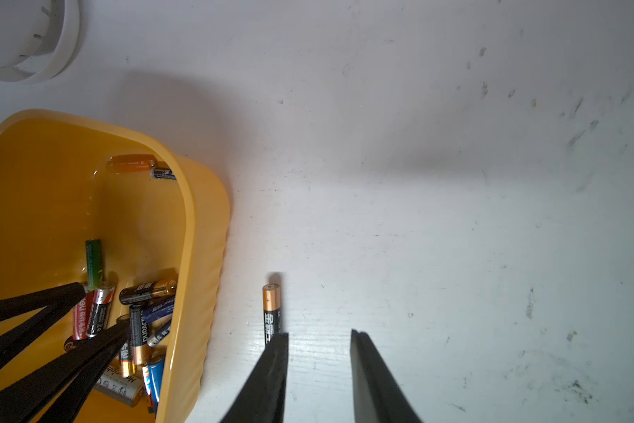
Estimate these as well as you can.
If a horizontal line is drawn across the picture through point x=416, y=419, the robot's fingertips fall above it.
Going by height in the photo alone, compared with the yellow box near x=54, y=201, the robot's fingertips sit lower.
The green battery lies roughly 0.235 m from the fingertips.
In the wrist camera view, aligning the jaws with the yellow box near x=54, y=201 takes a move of 0.220 m to the left and 0.005 m up.
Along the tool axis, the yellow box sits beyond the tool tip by 0.116 m.
